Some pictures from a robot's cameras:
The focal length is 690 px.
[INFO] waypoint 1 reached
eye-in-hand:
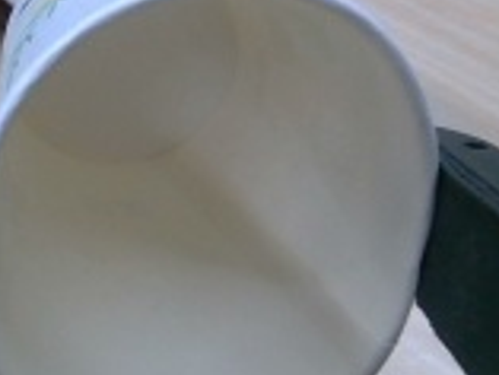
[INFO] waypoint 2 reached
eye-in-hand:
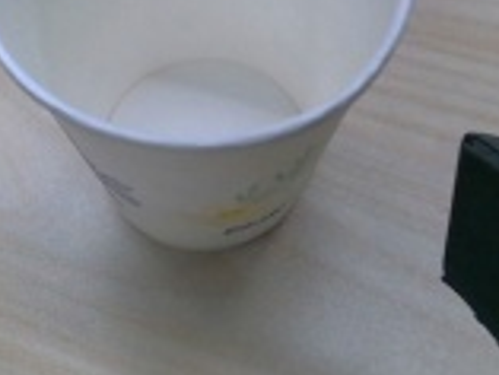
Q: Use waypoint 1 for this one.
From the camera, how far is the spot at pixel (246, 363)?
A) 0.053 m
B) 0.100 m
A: B
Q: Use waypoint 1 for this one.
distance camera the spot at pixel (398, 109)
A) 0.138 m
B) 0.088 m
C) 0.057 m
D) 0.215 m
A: B
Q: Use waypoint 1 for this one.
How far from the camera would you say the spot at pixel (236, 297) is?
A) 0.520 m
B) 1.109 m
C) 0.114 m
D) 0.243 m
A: C
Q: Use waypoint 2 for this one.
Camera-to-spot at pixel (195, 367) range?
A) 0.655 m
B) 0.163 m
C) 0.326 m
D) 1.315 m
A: B
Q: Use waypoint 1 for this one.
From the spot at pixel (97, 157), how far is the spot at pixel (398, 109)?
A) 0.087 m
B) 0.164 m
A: A
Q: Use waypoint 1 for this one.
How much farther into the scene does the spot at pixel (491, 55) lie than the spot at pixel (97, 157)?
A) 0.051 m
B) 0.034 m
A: A
